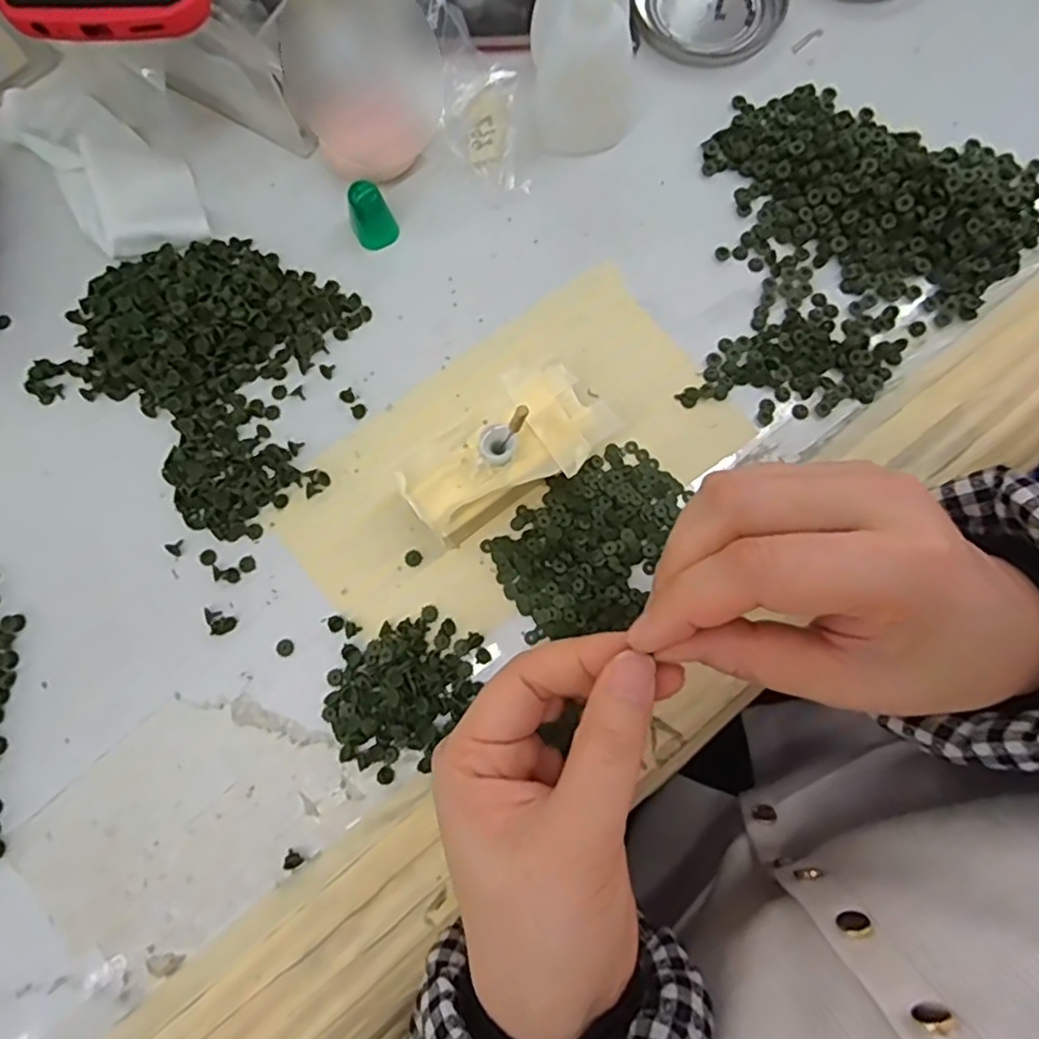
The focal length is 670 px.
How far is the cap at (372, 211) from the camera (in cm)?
31.6
